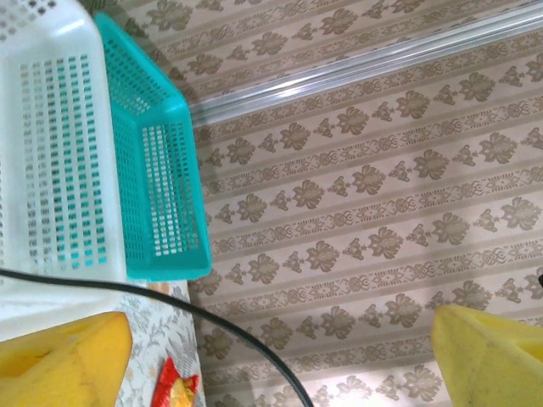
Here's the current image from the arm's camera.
Give me the range from the camera to point (x=268, y=114). Use a full sentence.
Looking through the camera, point (x=268, y=114) is about 79.3 cm away.
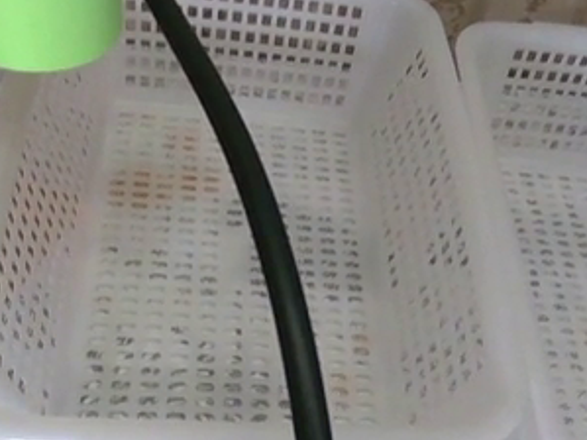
Give me the range from the camera to point (x=370, y=97). Use a full sentence.
Looking through the camera, point (x=370, y=97) is about 57.4 cm away.
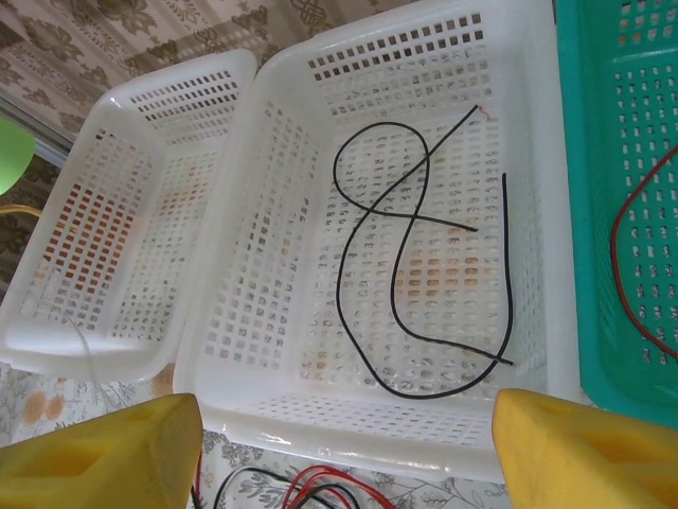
Give me the range from the camera to point (x=389, y=454). Use a full sentence.
Looking through the camera, point (x=389, y=454) is about 22.0 cm away.
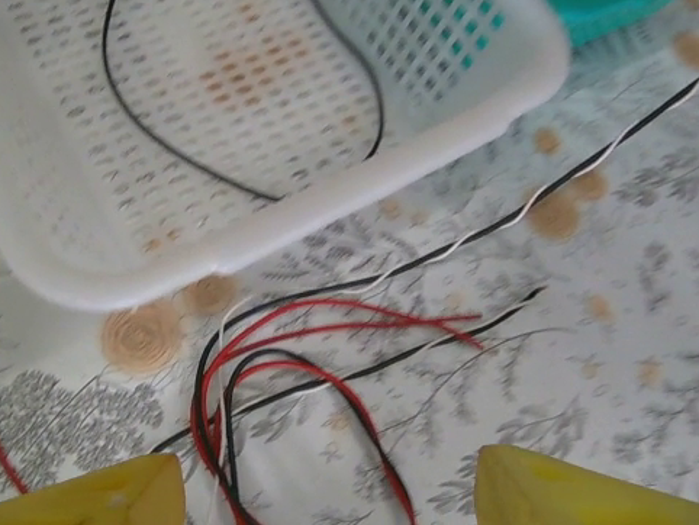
Give me the range from the camera to the floral tablecloth at (x=663, y=358). Use a full sentence.
Looking through the camera, the floral tablecloth at (x=663, y=358) is about 34.9 cm away.
